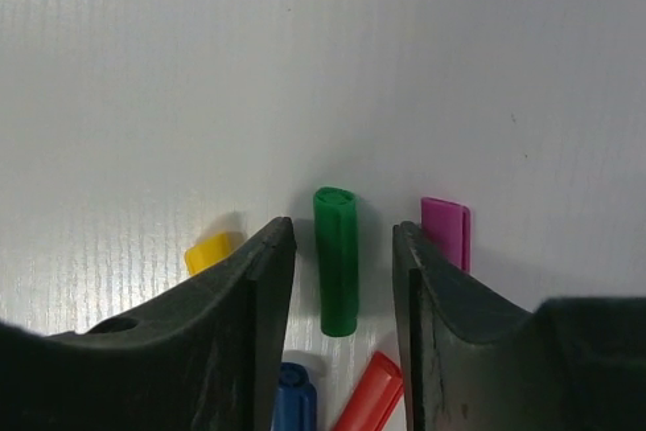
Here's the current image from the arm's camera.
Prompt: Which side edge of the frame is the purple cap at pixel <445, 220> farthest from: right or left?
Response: Left

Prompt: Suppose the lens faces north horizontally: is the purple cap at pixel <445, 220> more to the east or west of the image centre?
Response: East

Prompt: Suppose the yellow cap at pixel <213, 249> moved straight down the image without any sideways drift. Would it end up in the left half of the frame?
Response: Yes

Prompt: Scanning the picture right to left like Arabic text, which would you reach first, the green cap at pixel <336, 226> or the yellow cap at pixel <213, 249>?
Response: The green cap

